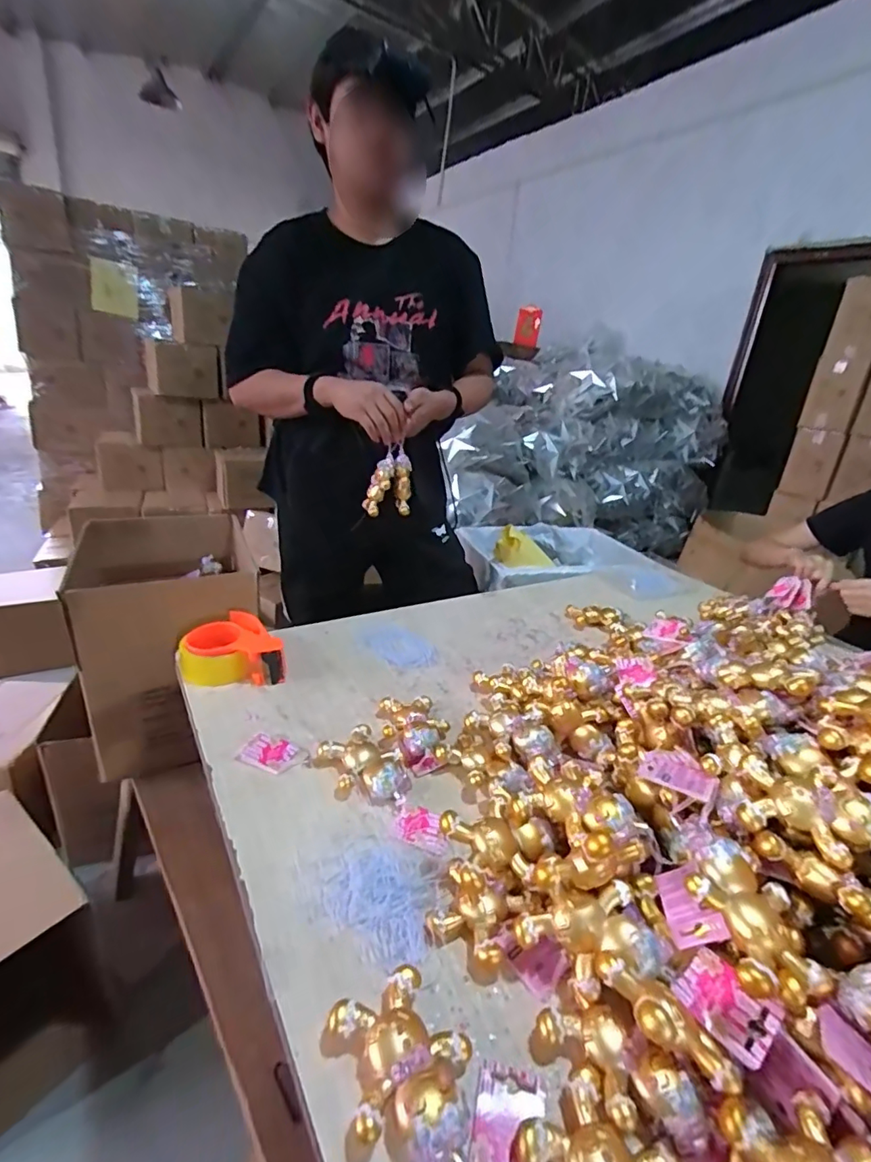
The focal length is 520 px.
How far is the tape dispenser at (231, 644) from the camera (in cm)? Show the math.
Opposite edges: (177, 648), (283, 648)
Real size ≈ 15.0 cm
Size in pixels = 283 − 177 = 106 px
Depth = focal length × real size ÷ size in pixels = 520 × 15.0 ÷ 106 = 73.6 cm
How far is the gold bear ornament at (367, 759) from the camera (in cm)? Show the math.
Opposite edges: (312, 765), (404, 765)
Real size ≈ 10.4 cm
Size in pixels = 404 − 312 = 92 px
Depth = focal length × real size ÷ size in pixels = 520 × 10.4 ÷ 92 = 58.8 cm
